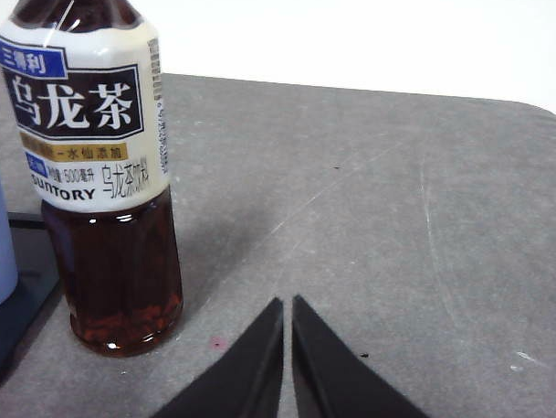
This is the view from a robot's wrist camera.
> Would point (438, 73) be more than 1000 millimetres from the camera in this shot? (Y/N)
N
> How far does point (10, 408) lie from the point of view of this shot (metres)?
0.208 metres or so.
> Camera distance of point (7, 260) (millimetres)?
Its depth is about 254 millimetres.
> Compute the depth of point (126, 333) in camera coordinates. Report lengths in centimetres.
Approximately 23.1 centimetres.
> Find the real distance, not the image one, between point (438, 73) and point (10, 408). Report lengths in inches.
Close to 27.1 inches.
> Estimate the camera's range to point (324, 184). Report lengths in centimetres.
Estimated at 42.1 centimetres.
